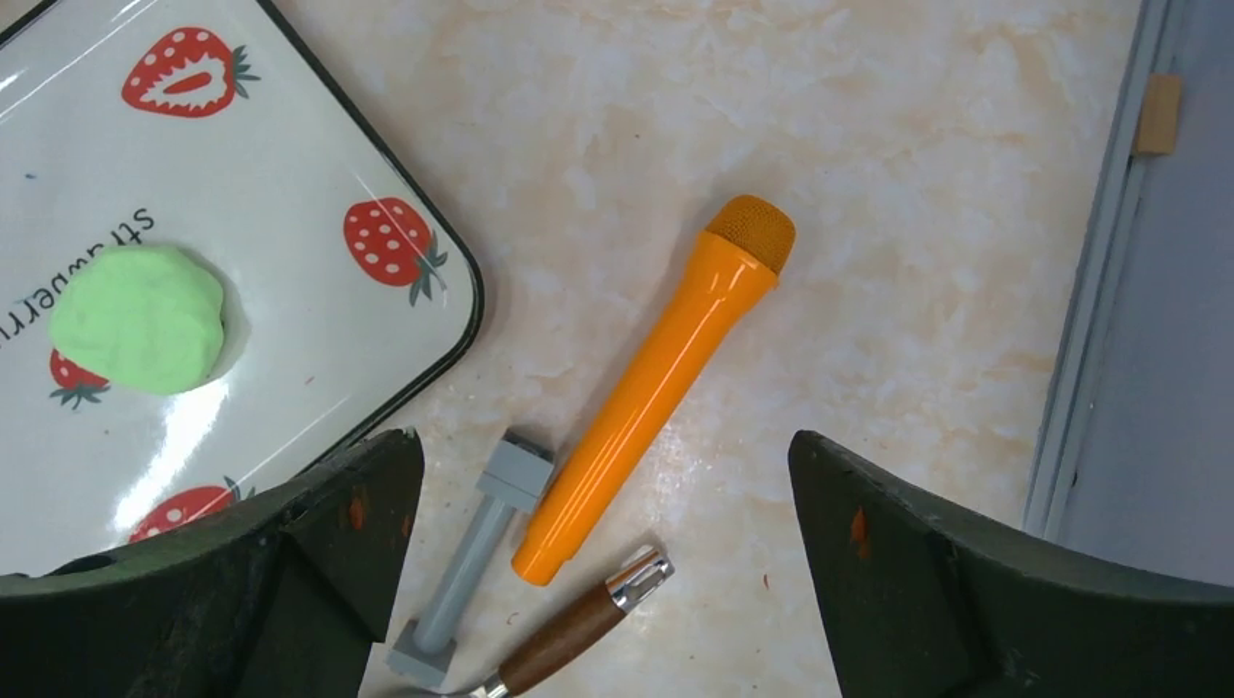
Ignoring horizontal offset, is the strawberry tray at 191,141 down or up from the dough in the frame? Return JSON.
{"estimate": "up"}
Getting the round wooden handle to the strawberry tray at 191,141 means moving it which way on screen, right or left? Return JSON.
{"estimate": "left"}
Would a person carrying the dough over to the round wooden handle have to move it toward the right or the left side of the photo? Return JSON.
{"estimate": "right"}
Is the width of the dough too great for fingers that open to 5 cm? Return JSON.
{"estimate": true}
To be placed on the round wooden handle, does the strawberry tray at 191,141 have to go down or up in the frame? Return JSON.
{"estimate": "down"}
